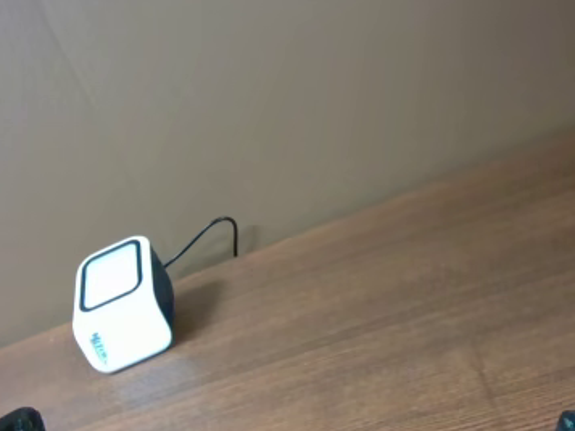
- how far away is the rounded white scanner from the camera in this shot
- 529 millimeters
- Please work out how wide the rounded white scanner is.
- 101 millimeters
